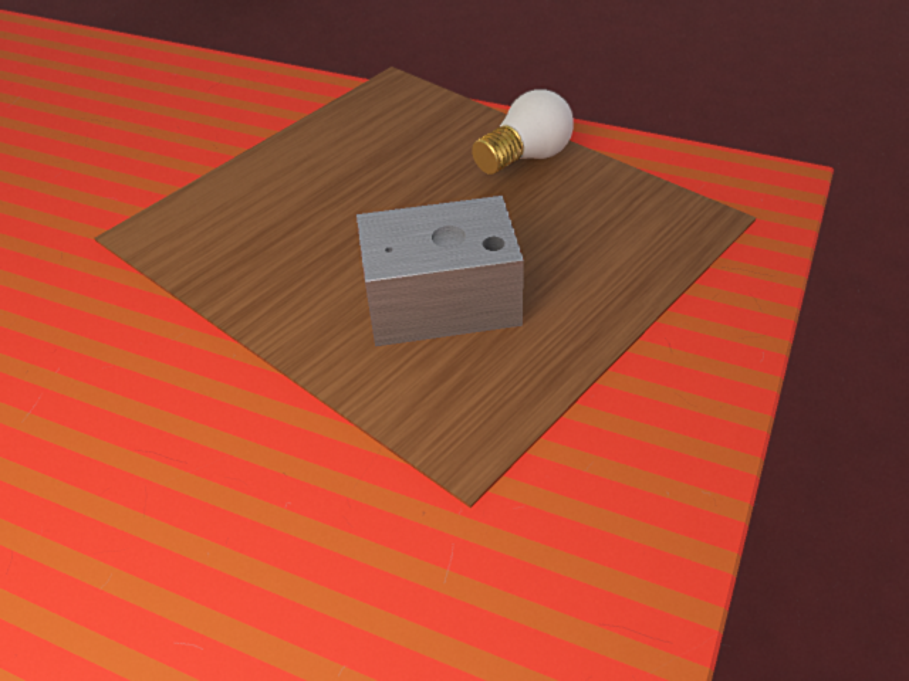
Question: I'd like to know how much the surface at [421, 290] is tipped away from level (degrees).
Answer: 90

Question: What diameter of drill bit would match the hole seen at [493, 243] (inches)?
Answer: 0.5

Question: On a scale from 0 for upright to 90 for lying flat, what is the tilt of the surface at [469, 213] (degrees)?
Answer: 90

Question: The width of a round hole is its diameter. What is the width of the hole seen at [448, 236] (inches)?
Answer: 0.8

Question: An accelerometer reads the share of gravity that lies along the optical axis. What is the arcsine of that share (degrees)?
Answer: 46

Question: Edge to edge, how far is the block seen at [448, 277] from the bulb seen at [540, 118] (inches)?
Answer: 2.8

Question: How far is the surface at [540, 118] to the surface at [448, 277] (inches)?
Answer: 7.0

